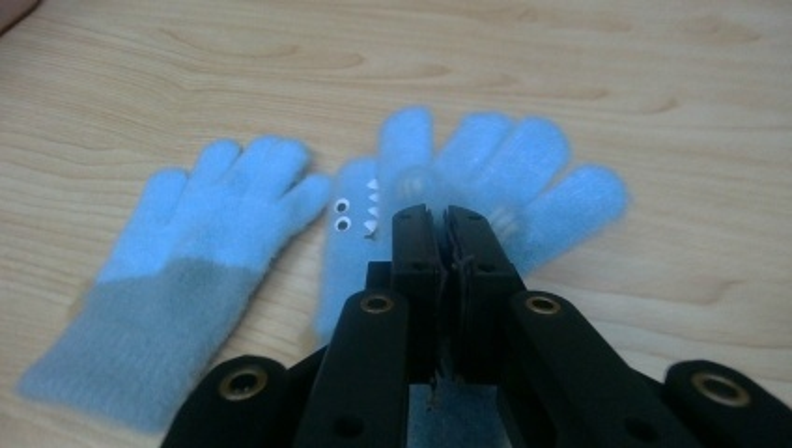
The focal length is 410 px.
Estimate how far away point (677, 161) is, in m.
0.187
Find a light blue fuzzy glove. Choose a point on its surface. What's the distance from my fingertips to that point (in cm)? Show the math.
Where the fingertips would meet: pixel (427, 247), depth ≈ 11.2 cm
Light blue fuzzy glove: pixel (219, 215), depth ≈ 17.1 cm
Ahead = object depth − fingertip depth = 17.1 − 11.2 = 5.9 cm
Right of the fingertips ≈ -8.3 cm
Down from the fingertips ≈ -1.0 cm
Distance = √(ahead² + right² + down²) = √(5.9² + (-8.3)² + (-1.0)²) = 10.2 cm
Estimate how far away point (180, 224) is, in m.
0.172
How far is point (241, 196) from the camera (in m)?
0.176
